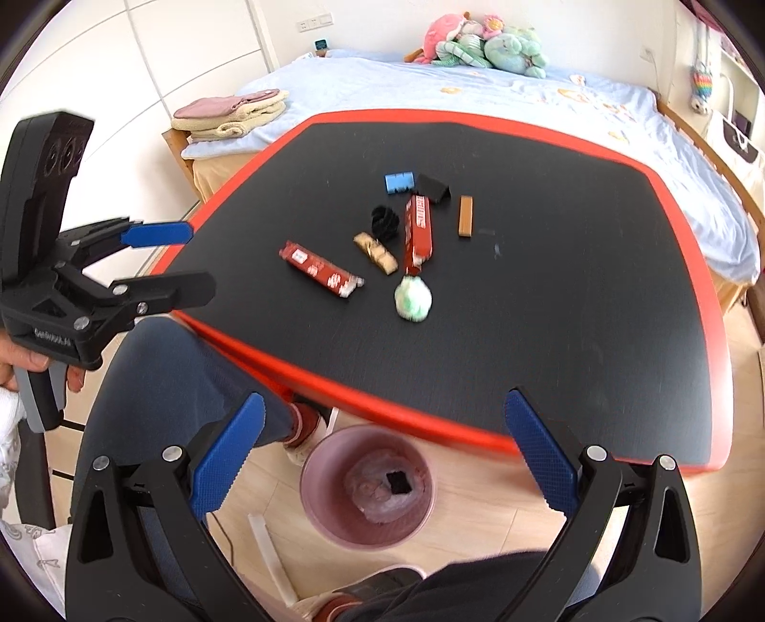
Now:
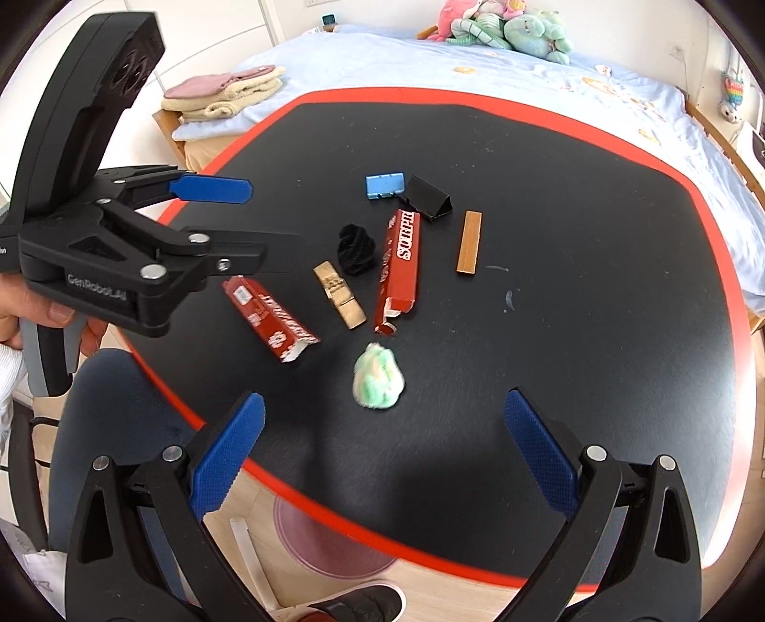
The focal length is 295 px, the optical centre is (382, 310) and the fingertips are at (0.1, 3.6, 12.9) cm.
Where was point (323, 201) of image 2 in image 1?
[352, 194]
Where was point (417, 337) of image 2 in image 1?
[436, 276]
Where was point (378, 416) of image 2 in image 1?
[415, 328]
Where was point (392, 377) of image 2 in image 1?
[425, 294]
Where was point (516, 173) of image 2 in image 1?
[497, 170]
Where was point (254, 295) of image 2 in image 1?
[309, 255]
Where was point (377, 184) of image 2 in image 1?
[394, 181]
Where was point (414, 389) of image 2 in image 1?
[436, 313]
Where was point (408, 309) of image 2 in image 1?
[429, 256]
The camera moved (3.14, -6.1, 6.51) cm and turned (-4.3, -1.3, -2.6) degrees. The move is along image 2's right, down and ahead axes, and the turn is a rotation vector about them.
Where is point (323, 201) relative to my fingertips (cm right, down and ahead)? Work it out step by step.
Match in image 1: (352, 194)
Lens distortion: small
Corrected for the turn = (352, 194) rotated by (4.3, 1.3, 2.6) degrees = (364, 167)
Shift in x = 364 - 323 = 41 px
Pixels from centre = 364 - 382 = -18 px
Depth = (focal length * move right - pixels from centre * move ahead) / shift = (295 * 3.14 - (-18) * 6.51) / 41 = (926.3 - (-117.18)) / 41 = 1043.48 / 41 = 25.5 cm
Right of the camera ≈ -5.3 cm
Down from the camera ≈ -10.1 cm
Offset = (right, down, depth) - fingertips = (-5.3, -10.1, 25.5) - (0.1, 3.6, 12.9) = (-5.4, -13.7, 12.6) cm
Between the fingers? no
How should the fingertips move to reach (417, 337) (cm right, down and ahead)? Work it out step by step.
Match in image 1: (436, 276)
Lens distortion: small
Corrected for the turn = (436, 276) rotated by (4.3, 1.3, 2.6) degrees = (446, 256)
Shift in y = 256 - 337 = -81 px
Pixels from centre = 256 - 310 = -54 px
Depth = (focal length * move down - pixels from centre * move ahead) / shift = (295 * (-6.1) - (-54) * 6.51) / (-81) = (-1799.5 - (-351.54)) / (-81) = -1447.96 / (-81) = 17.9 cm
Right of the camera = (x - centre x) * depth / focal length = (417 - 382) * 17.9 / 295 = 2.1 cm
Down from the camera = (y - centre y) * depth / focal length = (337 - 310) * 17.9 / 295 = 1.6 cm
Offset = (right, down, depth) - fingertips = (2.1, 1.6, 17.9) - (0.1, 3.6, 12.9) = (2.0, -2.0, 5.0) cm
Between the fingers? no
